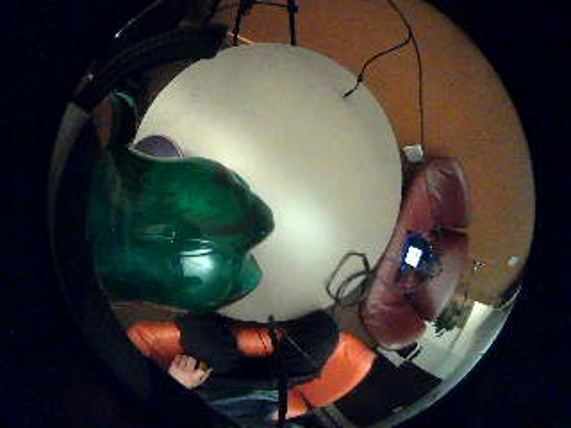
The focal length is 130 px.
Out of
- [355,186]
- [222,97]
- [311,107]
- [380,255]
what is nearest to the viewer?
[222,97]

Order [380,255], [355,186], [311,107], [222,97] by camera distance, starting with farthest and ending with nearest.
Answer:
[380,255]
[355,186]
[311,107]
[222,97]

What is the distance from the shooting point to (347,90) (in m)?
0.339

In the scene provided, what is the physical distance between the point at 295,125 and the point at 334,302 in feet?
1.941

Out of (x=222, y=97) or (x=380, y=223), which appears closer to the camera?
(x=222, y=97)

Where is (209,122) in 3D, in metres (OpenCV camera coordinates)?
(-0.185, -0.195, 0.249)

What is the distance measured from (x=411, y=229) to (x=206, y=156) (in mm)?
821

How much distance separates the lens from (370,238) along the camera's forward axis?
429 mm

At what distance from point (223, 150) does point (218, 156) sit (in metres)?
0.017

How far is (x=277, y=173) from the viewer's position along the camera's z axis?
0.312m

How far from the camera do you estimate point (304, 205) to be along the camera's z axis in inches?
13.38

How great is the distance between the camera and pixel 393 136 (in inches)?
16.94

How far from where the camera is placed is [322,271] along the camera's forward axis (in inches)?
14.95

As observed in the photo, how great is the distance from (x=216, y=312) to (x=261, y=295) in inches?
6.19

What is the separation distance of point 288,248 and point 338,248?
16.1 cm

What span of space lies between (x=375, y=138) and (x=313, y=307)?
0.632 metres

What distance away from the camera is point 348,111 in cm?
35.1

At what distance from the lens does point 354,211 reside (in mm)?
391

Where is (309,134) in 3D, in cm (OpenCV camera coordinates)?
(5.2, -18.7, 32.4)

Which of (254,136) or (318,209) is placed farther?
(318,209)

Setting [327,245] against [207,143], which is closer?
[207,143]

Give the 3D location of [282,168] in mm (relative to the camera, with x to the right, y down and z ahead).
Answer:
(-17, -90, 314)

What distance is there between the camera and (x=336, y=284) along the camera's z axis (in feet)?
1.335
